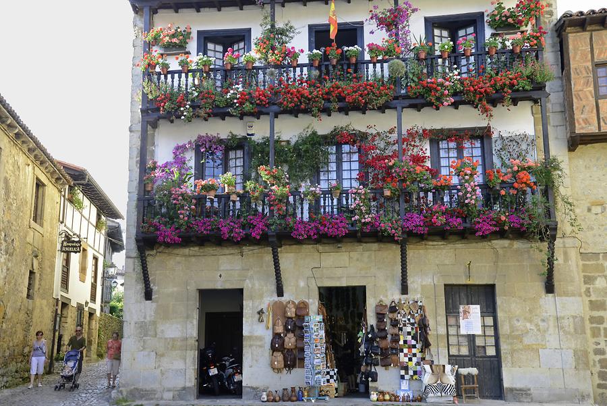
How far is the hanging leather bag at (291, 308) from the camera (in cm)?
1472.7
